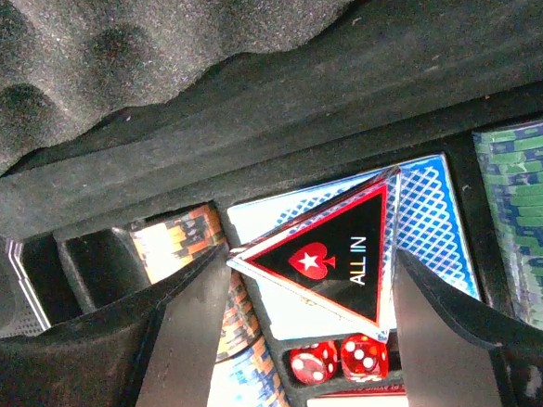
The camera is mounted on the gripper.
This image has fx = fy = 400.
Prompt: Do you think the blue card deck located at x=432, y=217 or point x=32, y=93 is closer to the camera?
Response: the blue card deck located at x=432, y=217

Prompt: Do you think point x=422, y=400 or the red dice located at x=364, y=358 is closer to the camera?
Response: point x=422, y=400

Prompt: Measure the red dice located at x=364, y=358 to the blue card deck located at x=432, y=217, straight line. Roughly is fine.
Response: 7 cm

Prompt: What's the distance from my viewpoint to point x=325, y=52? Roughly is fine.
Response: 11 cm

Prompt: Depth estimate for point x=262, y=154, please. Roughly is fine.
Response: 13 cm

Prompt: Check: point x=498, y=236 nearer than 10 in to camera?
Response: yes

